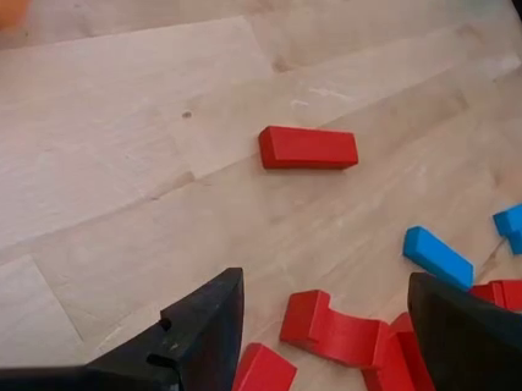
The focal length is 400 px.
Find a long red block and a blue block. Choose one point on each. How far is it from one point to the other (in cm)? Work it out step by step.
Long red block: pixel (345, 337), depth ≈ 25.0 cm
Blue block: pixel (427, 249), depth ≈ 32.3 cm
Gap across the image ≈ 9.2 cm
Depth gap = 32.3 - 25.0 = 7.3 cm
Straight-line distance = sqrt(gap across the image^2 + depth gap^2) = sqrt(9.2^2 + 7.3^2) = 11.7 cm
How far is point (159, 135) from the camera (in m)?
0.229
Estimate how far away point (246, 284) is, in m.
0.239
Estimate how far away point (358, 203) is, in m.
0.310
